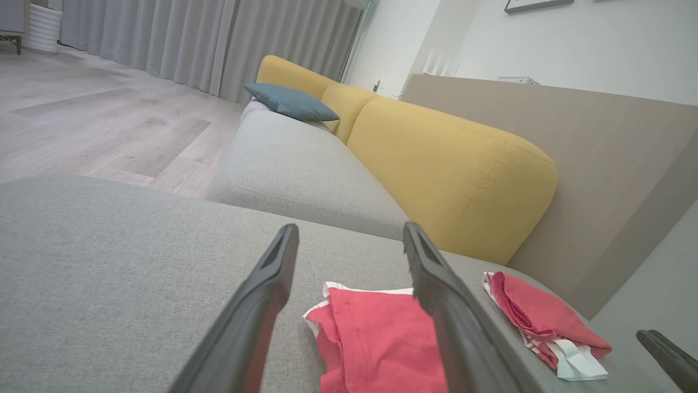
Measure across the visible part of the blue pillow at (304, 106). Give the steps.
Real size ≈ 66.7 cm
Opposite edges: (243, 85), (338, 119)
Size in pixels = √((338 - 243)² + (119 - 85)²) = 101 px
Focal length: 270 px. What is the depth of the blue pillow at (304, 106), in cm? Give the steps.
Distance from the camera = focal length × real size / size in pixels = 270 × 66.7 / 101 = 178.3 cm
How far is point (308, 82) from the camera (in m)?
2.689
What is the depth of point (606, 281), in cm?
73.7
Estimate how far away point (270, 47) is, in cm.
326.1
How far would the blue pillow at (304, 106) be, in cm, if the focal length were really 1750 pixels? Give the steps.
Distance from the camera = focal length × real size / size in pixels = 1750 × 66.7 / 101 = 1155.7 cm
